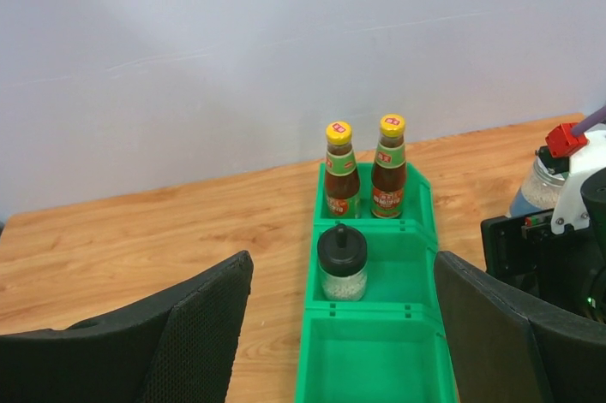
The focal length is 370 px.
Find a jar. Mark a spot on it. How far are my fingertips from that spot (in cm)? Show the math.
Where the fingertips would meet: at (341, 255), depth ≈ 14.9 cm
Jar: at (343, 243), depth ≈ 44.2 cm
Forward = object depth − fingertip depth = 44.2 − 14.9 = 29.3 cm
Right of the fingertips ≈ 0.1 cm
Down from the fingertips ≈ 2.2 cm
Straight-line distance = √(forward² + right² + down²) = √(29.3² + 0.1² + 2.2²) = 29.4 cm
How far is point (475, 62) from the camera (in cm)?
60.7
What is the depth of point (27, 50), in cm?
45.2
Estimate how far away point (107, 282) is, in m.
0.56
